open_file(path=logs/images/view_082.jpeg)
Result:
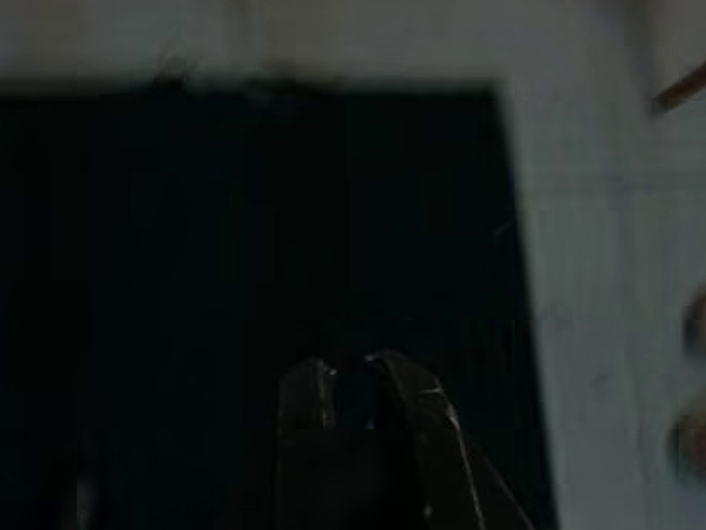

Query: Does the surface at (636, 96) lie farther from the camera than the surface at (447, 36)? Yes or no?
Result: Yes
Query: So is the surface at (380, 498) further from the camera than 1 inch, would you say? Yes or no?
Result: Yes
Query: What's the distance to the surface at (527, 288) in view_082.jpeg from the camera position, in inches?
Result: Roughly 35.0 inches
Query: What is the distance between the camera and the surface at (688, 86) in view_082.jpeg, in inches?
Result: Roughly 38.3 inches
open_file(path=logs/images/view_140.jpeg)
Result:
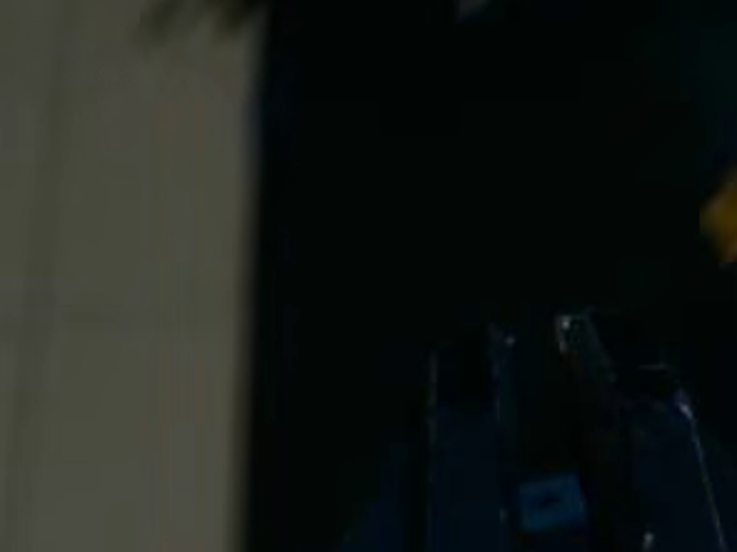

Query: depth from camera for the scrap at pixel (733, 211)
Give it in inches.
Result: Roughly 28.6 inches
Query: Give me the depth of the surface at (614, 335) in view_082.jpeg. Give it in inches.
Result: Roughly 38.1 inches
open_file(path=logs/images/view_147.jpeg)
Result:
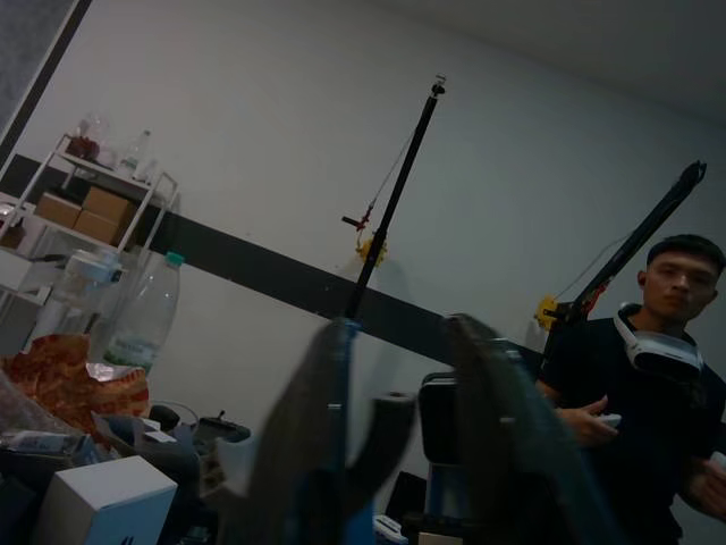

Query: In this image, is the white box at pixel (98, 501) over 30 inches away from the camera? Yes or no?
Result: No
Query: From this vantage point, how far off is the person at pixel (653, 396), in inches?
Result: Roughly 43.9 inches
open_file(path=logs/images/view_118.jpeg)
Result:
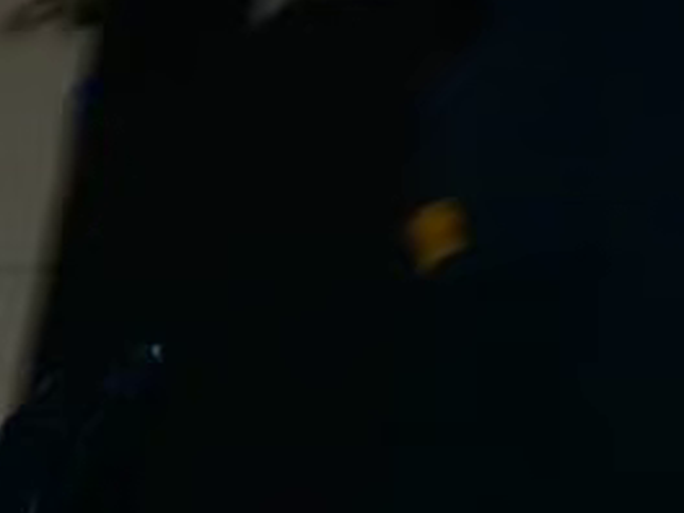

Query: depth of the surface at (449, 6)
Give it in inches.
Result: Roughly 34.4 inches
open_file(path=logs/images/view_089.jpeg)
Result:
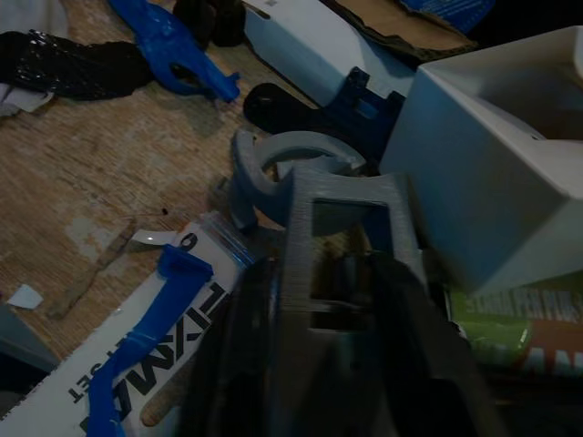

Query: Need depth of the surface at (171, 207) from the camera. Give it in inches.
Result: Roughly 6.6 inches
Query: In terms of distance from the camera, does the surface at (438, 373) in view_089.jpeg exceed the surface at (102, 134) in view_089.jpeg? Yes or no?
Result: No
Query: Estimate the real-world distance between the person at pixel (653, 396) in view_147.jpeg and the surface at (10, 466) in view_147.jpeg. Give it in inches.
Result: Roughly 49.0 inches
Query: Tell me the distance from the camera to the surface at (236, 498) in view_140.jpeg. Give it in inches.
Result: Roughly 28.9 inches
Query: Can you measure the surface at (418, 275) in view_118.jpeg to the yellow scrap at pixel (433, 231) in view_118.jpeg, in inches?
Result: Roughly 1.5 inches
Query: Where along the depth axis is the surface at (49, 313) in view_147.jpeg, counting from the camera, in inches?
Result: Roughly 23.0 inches
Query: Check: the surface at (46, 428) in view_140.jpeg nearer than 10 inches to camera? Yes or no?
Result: No
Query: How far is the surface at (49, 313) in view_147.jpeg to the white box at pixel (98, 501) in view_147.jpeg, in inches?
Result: Roughly 15.7 inches
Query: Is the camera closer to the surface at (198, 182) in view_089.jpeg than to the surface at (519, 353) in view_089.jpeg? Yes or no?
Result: No
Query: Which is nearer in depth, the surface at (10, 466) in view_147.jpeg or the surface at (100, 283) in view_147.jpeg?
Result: The surface at (10, 466) in view_147.jpeg
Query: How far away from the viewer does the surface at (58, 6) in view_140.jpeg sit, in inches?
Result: Roughly 36.7 inches
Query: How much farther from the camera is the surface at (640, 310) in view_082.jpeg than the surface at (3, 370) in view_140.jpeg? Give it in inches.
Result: 6.5 inches
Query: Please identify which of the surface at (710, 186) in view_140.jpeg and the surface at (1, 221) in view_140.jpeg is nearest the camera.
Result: The surface at (710, 186) in view_140.jpeg
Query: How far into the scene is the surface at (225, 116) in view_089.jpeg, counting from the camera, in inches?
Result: Roughly 7.9 inches
